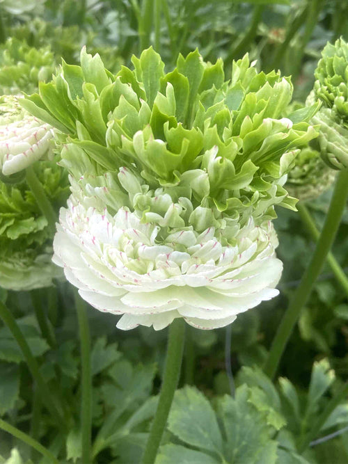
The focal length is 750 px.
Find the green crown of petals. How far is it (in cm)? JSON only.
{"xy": [180, 127], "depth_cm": 20.1}
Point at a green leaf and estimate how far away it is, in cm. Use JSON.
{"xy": [195, 420], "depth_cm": 31.7}
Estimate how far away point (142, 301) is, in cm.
21.3
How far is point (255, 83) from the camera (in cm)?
22.0
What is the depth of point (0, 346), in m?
0.320
